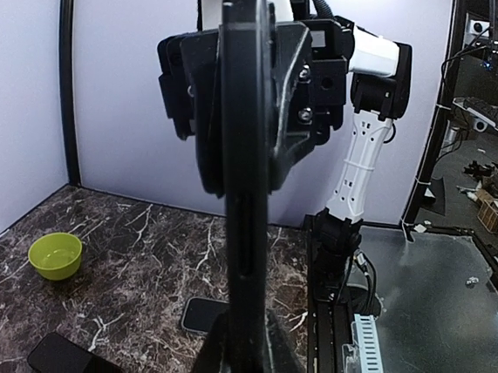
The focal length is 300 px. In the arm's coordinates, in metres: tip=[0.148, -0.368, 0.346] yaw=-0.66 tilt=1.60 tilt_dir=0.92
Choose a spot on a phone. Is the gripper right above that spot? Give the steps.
Phone: at (201, 312)
Where the gripper would land: below the picture
Offset right in the picture ≈ -0.040 m
Offset up in the picture ≈ 0.265 m
Picture right, in the arm's axes = (cos(yaw), sin(yaw)) = (cos(-0.66), sin(-0.66)) = (0.790, -0.613)
Picture up, in the arm's axes = (-sin(yaw), cos(yaw)) = (0.613, 0.790)
Move = offset right * picture right + offset up * picture up = -0.040 * (0.790, -0.613) + 0.265 * (0.613, 0.790) = (0.131, 0.234) m
New position = tip + move = (0.148, -0.368) + (0.131, 0.234) = (0.279, -0.134) m
Distance to move = sqrt(0.131^2 + 0.234^2) = 0.268 m
Lined up (within 0.02 m)? 0.268 >= 0.02, so no
